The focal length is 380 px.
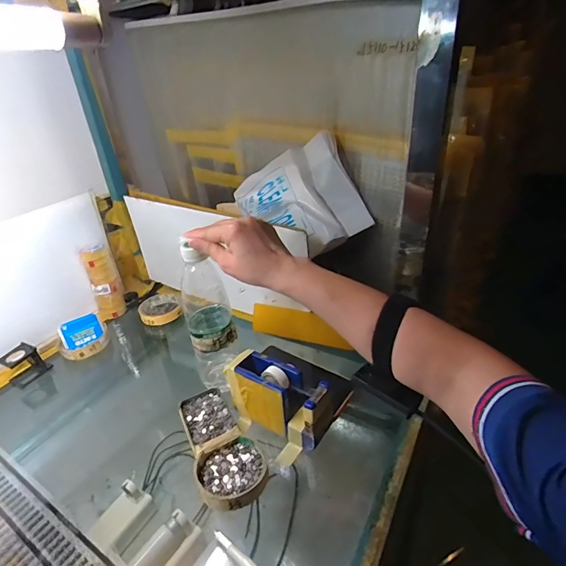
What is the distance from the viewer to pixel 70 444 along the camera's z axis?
0.716 metres

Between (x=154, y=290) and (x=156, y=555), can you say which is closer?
(x=156, y=555)

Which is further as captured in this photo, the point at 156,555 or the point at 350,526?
the point at 350,526

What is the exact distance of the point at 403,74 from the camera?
0.510 m

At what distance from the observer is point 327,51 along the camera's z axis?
57.0cm

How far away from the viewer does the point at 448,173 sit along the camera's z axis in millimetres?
493

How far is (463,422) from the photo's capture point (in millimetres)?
335

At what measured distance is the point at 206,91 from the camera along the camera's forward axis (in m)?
0.769

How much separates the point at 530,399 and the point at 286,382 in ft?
0.867

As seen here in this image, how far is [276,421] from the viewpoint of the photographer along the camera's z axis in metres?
0.477

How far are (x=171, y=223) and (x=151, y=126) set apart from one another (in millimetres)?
328

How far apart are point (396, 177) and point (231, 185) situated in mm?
383

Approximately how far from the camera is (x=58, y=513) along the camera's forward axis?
16.18 inches

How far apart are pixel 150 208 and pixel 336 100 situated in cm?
39.5

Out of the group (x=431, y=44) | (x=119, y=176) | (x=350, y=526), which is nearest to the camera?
(x=431, y=44)

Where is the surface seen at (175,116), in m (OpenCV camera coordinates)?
(-0.239, -0.371, 0.840)

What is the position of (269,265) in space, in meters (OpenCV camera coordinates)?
(-0.015, -0.020, 0.413)

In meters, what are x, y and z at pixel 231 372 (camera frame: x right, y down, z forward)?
(-0.066, 0.116, 0.488)

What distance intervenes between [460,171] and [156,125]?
70.1 cm

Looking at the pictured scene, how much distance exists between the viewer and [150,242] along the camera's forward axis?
2.635 feet

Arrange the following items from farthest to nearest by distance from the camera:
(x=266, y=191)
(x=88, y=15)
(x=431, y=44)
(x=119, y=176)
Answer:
1. (x=119, y=176)
2. (x=266, y=191)
3. (x=431, y=44)
4. (x=88, y=15)

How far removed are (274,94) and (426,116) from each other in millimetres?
325

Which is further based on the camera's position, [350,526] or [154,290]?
[154,290]
